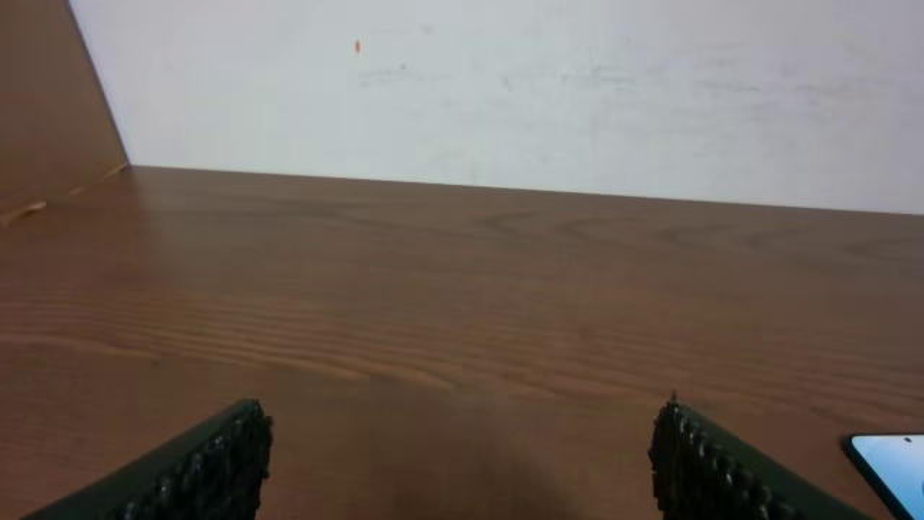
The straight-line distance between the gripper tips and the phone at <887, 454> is 12.5 in.
